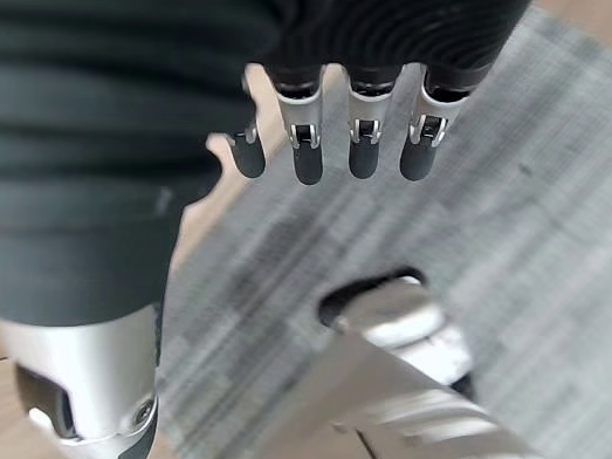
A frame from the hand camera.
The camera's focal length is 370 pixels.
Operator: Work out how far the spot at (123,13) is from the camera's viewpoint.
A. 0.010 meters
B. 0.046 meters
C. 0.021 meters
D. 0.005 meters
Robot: B
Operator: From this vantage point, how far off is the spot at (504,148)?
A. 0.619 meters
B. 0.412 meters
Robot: A
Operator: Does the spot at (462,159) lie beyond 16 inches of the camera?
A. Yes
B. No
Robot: A
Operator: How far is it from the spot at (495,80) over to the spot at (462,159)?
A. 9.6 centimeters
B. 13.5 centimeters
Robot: B
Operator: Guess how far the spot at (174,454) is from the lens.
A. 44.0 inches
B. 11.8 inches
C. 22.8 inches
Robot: C
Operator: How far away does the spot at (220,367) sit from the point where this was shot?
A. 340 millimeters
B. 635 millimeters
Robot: B
